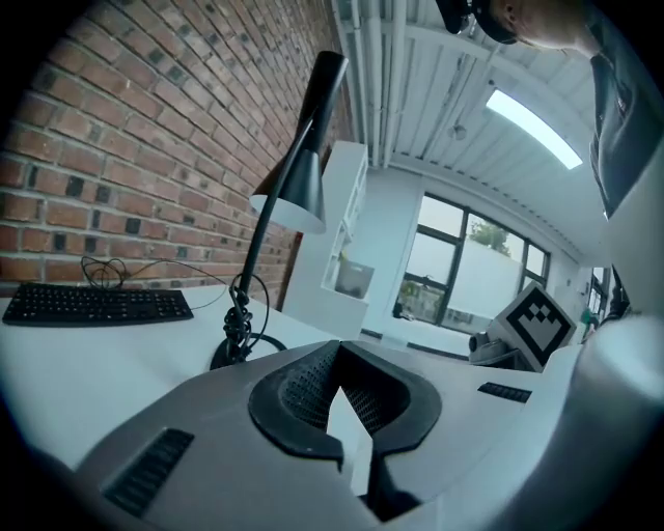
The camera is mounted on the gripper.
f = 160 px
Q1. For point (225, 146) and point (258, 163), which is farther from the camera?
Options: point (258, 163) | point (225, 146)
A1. point (258, 163)

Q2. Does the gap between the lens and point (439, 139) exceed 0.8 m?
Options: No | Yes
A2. Yes

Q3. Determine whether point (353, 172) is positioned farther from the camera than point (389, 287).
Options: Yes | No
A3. No

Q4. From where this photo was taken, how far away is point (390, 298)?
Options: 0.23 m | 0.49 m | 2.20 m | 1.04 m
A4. 2.20 m

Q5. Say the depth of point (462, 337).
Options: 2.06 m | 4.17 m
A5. 2.06 m

